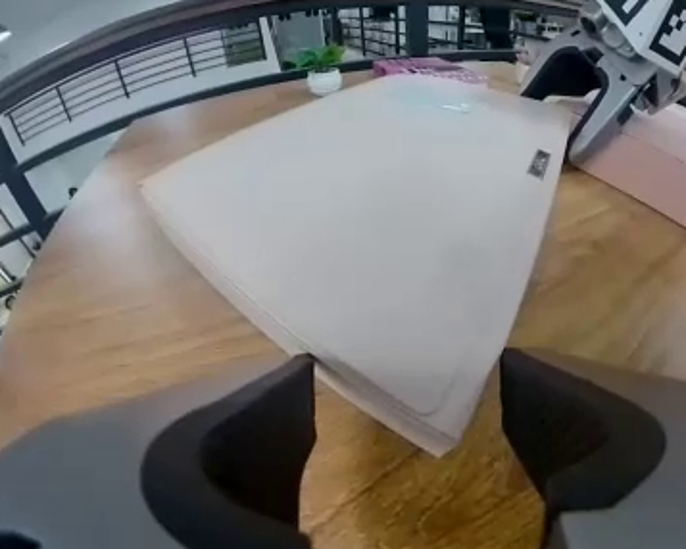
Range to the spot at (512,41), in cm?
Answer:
158.7 cm
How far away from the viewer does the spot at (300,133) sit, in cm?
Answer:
20.6 cm
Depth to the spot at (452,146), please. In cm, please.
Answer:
17.1 cm
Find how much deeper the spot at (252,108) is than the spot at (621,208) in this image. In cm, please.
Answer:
27.4 cm
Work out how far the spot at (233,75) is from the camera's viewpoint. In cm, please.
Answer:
508.7 cm
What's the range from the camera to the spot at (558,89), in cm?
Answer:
21.8 cm
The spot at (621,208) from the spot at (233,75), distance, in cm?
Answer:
681.5 cm
